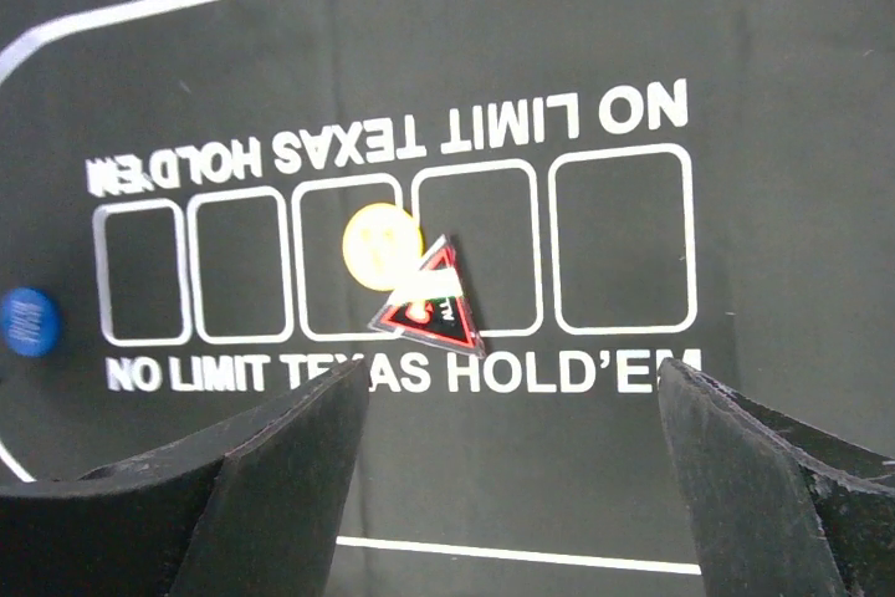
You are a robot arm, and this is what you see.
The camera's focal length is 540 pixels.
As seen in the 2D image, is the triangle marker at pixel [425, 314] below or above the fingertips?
above
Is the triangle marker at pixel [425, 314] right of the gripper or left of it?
left
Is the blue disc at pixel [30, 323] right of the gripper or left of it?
left
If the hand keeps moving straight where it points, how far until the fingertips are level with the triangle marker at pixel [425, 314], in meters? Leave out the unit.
0.122
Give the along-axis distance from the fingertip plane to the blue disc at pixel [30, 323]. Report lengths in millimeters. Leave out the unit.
171
